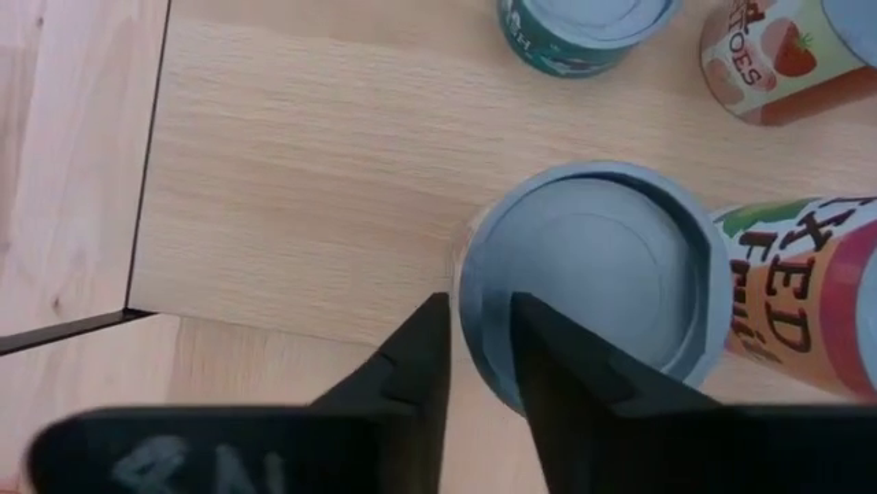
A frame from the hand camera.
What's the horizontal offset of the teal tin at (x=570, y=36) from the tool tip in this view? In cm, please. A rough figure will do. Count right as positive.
4
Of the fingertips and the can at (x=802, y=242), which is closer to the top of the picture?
the can at (x=802, y=242)
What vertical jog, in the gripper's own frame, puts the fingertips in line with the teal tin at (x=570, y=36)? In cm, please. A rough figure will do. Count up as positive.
7
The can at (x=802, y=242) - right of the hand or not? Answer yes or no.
yes
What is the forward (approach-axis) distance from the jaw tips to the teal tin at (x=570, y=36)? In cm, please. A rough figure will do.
8
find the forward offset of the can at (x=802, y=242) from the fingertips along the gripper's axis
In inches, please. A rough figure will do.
1
